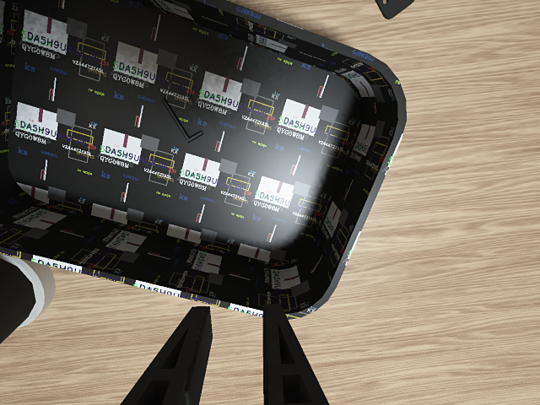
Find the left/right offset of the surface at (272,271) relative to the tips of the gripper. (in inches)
0.7 inches right

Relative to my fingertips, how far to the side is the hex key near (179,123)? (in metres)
0.061 metres left

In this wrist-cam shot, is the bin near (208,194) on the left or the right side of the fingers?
Left

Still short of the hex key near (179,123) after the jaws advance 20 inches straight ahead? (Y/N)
N

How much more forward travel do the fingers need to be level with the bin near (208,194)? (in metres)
Roughly 0.190 metres

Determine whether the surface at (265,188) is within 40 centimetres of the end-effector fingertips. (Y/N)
Y

